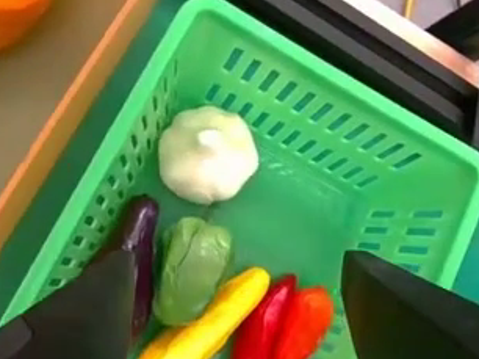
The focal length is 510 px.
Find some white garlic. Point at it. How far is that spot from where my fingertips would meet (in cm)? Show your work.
Where the fingertips would meet: pixel (251, 278), depth ≈ 10.9 cm
White garlic: pixel (208, 155), depth ≈ 17.8 cm
Ahead = object depth − fingertip depth = 17.8 − 10.9 = 6.9 cm
Right of the fingertips ≈ -0.8 cm
Down from the fingertips ≈ -3.1 cm
Total distance = √(ahead² + right² + down²) = √(6.9² + (-0.8)² + (-3.1)²) = 7.6 cm
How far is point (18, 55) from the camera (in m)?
0.196
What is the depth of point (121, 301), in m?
0.089
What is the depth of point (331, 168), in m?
0.203
